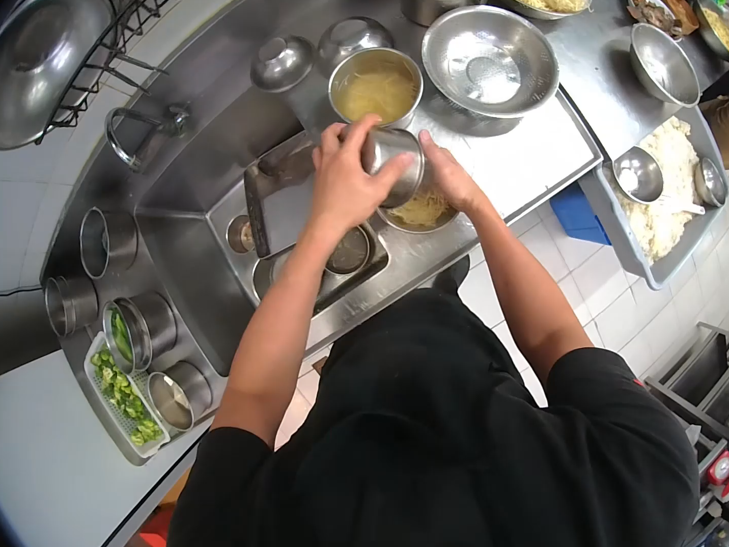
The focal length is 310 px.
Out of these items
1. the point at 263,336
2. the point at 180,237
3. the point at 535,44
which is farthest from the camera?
the point at 180,237

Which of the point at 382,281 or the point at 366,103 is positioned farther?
the point at 382,281

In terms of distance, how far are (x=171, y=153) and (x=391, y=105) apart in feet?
1.827

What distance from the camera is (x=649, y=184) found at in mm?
534

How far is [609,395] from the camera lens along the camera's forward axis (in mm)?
193

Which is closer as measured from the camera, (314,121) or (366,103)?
(366,103)

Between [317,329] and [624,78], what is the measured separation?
948 millimetres

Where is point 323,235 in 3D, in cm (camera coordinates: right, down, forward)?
(-4.7, -4.2, 35.0)

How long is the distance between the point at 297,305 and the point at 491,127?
0.502 meters

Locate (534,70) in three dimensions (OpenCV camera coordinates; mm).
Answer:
(322, -411, 458)

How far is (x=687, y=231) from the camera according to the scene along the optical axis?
58.2 centimetres

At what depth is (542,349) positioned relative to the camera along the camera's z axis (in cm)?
34.8

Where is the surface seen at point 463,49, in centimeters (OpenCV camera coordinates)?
(18.2, -45.8, 49.3)

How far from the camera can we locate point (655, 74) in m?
0.405

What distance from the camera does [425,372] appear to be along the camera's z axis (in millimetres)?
302

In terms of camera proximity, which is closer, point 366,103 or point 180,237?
point 366,103

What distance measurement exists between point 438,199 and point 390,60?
0.272 m

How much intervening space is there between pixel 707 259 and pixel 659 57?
68.83 inches

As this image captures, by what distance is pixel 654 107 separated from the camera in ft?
1.496

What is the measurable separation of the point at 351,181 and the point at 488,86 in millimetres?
405

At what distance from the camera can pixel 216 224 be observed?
998 millimetres

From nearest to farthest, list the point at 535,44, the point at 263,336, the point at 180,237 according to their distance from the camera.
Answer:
the point at 263,336 → the point at 535,44 → the point at 180,237

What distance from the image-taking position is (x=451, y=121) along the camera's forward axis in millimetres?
560
